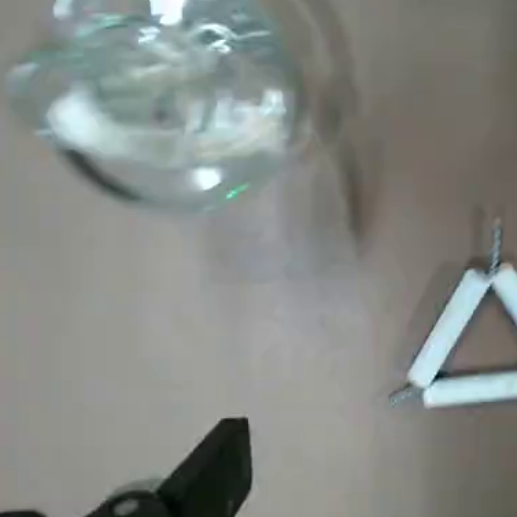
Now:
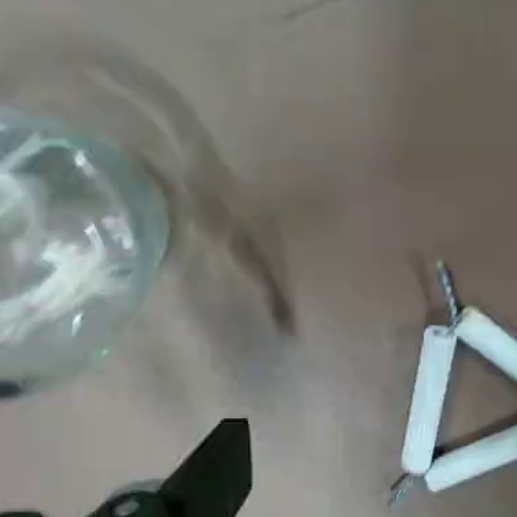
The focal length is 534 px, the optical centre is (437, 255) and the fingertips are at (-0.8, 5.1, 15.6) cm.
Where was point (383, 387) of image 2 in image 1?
[414, 307]
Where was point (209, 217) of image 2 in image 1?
[326, 125]
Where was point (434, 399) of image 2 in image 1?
[452, 330]
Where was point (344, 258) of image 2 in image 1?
[422, 194]
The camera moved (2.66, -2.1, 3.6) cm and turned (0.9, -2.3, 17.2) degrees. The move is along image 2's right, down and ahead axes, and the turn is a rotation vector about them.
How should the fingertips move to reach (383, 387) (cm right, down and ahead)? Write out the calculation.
Same point in image 1: (414, 307)
Lens distortion: small
With the camera's turn undone = (414, 307) rotated by (-0.9, 2.3, -17.2) degrees = (453, 317)
Shift in x = 453 - 383 = 70 px
Pixels from centre = 453 - 437 = 16 px
Depth = (focal length * move right - pixels from centre * move ahead) / shift = (534 * 2.66 - 16 * 3.6) / 70 = (1420.44 - 57.6) / 70 = 1362.84 / 70 = 19.5 cm
Right of the camera = (x - centre x) * depth / focal length = (383 - 437) * 19.5 / 534 = -2.0 cm
Down from the camera = (y - centre y) * depth / focal length = (387 - 255) * 19.5 / 534 = 4.8 cm
Offset = (right, down, depth) - fingertips = (-2.0, 4.8, 19.5) - (-0.8, 5.1, 15.6) = (-1.2, -0.3, 3.9) cm
Between the fingers? no
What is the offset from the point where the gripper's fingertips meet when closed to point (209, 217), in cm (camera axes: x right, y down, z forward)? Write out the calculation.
Same point in image 1: (326, 125)
Lens distortion: small
With the camera's turn undone = (326, 125) rotated by (-0.9, 2.3, -17.2) degrees = (316, 170)
Shift in x = 316 - 209 = 107 px
Pixels from centre = 316 - 437 = -121 px
Depth = (focal length * move right - pixels from centre * move ahead) / shift = (534 * 2.66 - (-121) * 3.6) / 107 = (1420.44 - (-435.6)) / 107 = 1856.04 / 107 = 17.3 cm
Right of the camera = (x - centre x) * depth / focal length = (209 - 437) * 17.3 / 534 = -7.4 cm
Down from the camera = (y - centre y) * depth / focal length = (217 - 255) * 17.3 / 534 = -1.2 cm
Offset = (right, down, depth) - fingertips = (-7.4, -1.2, 17.3) - (-0.8, 5.1, 15.6) = (-6.6, -6.3, 1.7) cm
Between the fingers? no
